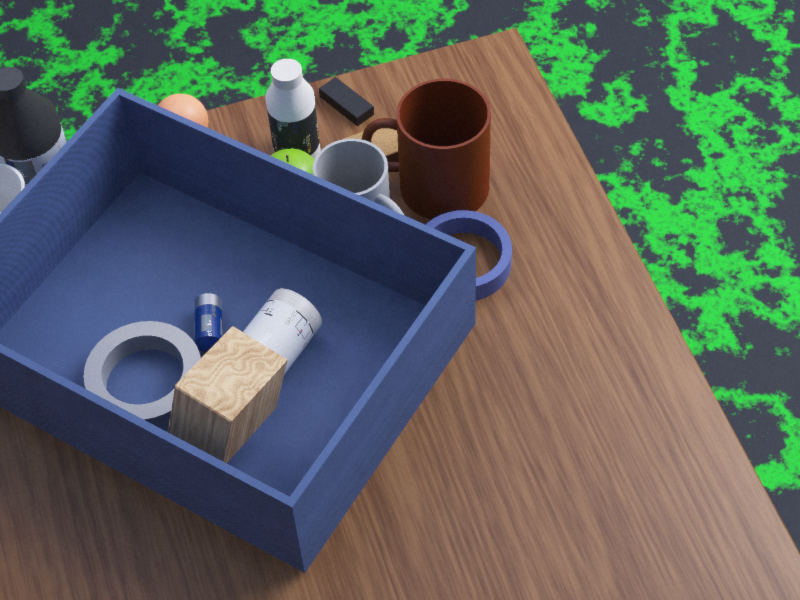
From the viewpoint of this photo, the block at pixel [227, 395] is 1.3 metres away.
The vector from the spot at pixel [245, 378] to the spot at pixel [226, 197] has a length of 0.3 metres.
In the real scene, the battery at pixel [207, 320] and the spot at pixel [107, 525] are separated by 0.2 metres, point to point.
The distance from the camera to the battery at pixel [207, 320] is 1.5 metres.
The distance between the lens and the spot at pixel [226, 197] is 1.6 metres.
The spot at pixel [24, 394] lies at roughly 1.4 metres from the camera.
